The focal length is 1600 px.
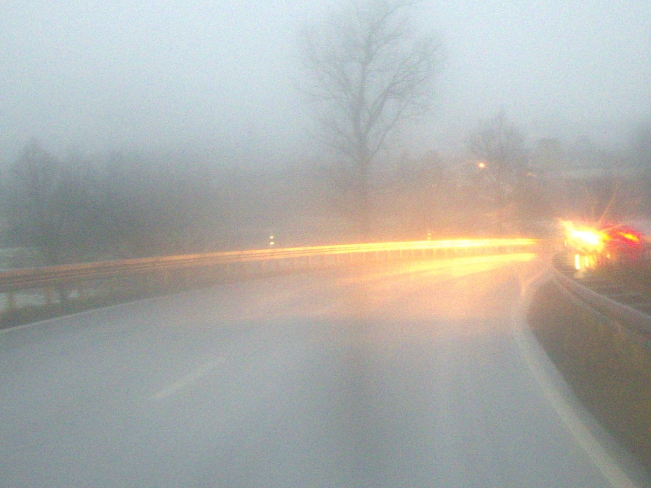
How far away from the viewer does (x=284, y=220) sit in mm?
44288

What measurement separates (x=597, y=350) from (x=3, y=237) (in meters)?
7.66

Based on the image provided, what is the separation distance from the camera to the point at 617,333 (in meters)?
20.3

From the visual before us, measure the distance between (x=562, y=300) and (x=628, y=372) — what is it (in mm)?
3461

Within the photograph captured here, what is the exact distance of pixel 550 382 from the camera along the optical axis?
51.4 feet

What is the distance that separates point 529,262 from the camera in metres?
20.3

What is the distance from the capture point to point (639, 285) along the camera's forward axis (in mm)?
20255

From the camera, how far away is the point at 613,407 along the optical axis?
13.1 metres

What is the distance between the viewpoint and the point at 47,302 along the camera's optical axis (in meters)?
26.6

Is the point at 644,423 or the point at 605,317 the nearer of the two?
the point at 644,423

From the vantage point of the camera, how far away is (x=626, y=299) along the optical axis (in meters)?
16.5

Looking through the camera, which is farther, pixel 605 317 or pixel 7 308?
pixel 7 308

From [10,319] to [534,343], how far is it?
8.40m

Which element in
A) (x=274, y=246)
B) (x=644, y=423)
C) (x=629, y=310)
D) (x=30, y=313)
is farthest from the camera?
(x=274, y=246)

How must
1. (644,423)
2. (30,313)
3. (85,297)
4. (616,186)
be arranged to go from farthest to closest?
(85,297) > (30,313) > (616,186) > (644,423)

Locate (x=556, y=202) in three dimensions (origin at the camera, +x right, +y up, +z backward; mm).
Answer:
(2959, 535, -20451)

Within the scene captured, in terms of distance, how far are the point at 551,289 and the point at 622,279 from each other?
2.99ft

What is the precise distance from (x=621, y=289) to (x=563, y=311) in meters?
1.93

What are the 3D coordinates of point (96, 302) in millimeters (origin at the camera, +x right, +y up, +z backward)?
(-4076, -1041, -28497)

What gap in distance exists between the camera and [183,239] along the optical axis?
6200 cm

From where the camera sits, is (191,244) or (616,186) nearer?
(616,186)

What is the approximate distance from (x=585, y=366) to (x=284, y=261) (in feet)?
90.9

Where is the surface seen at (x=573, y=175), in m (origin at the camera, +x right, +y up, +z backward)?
(3.16, 0.87, -20.28)
